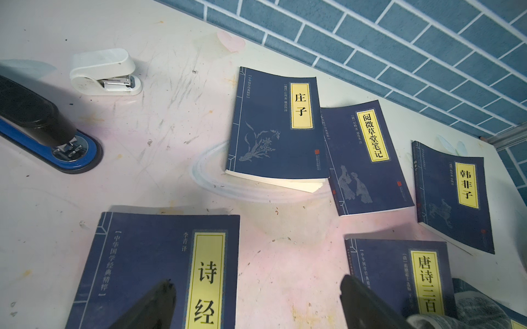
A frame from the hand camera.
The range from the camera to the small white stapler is 202 mm.
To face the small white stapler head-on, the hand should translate 170 mm left and 89 mm up.
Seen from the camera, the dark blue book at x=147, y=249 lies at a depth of 167 mm.
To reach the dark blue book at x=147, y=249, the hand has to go left.
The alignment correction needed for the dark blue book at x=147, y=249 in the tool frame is 100 mm left and 43 mm down.
